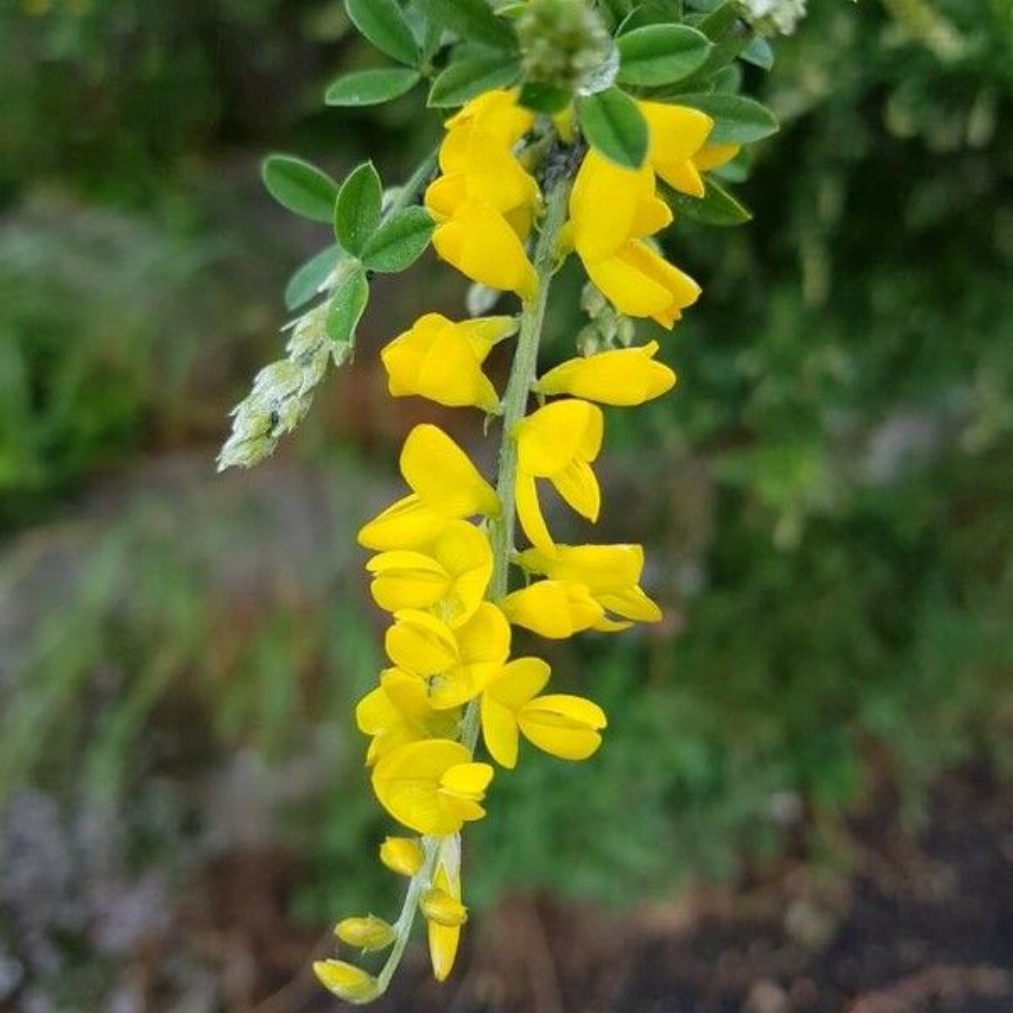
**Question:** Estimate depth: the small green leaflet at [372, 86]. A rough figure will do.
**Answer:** 21 cm

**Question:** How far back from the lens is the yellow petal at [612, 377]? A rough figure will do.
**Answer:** 18 cm

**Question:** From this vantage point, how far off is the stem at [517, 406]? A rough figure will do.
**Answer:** 18 cm

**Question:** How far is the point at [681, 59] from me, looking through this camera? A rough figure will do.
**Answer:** 17 cm

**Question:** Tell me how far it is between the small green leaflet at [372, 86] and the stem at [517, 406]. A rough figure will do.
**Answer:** 5 cm

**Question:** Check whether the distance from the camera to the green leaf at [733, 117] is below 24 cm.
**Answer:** yes

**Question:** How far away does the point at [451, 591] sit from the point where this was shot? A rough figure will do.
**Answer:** 18 cm

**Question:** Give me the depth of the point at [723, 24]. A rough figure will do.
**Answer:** 19 cm

